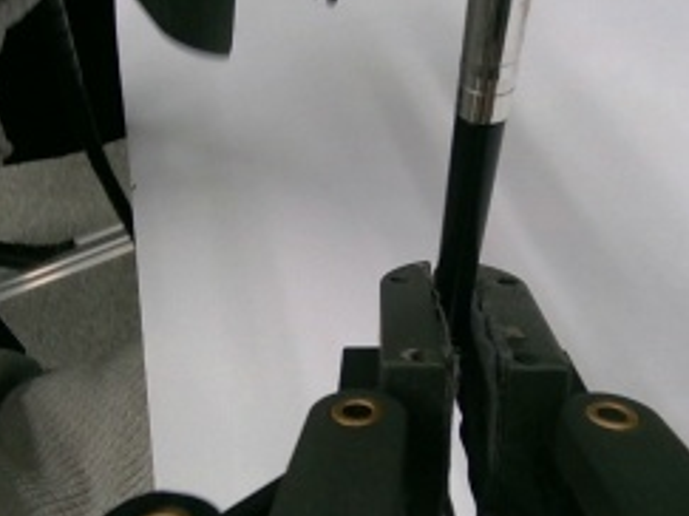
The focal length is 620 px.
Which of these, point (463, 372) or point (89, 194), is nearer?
point (463, 372)

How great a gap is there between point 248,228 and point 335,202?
0.131 ft

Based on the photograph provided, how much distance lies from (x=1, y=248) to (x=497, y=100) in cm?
146.3

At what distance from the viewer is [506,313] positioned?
0.087 metres

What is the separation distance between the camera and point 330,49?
331 mm

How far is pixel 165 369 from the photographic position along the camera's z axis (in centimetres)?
23.7

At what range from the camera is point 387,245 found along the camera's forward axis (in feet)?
0.797

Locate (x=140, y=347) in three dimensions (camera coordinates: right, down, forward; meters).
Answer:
(-0.122, 0.054, 0.379)

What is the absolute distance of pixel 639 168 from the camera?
0.228m

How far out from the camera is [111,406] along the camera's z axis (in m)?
0.350

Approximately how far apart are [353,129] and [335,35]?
0.078 metres

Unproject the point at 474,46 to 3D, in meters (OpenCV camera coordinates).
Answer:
(0.016, -0.025, 0.073)

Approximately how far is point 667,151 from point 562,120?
4.4cm

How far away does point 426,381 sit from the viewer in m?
0.076

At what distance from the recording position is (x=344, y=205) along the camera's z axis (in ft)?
0.858

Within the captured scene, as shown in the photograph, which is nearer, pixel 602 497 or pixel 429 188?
pixel 602 497

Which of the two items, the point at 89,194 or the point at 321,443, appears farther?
the point at 89,194

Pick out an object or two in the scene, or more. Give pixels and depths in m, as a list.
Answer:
- silver ferrule [489,46]: 0.072 m
